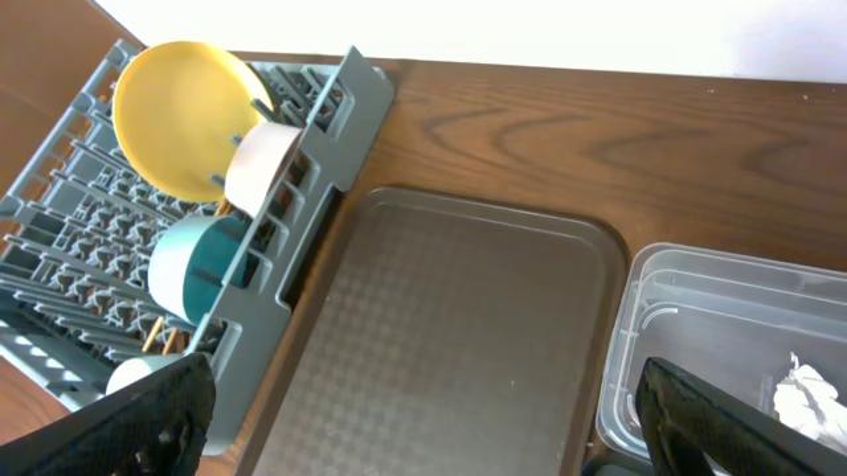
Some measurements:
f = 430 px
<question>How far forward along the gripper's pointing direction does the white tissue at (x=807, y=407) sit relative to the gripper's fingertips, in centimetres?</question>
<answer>14 cm.</answer>
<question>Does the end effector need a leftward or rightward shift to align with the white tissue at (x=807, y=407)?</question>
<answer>Right.</answer>
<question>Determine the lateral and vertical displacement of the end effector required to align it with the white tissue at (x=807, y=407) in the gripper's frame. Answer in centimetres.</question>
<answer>Right by 26 cm, then down by 15 cm.</answer>
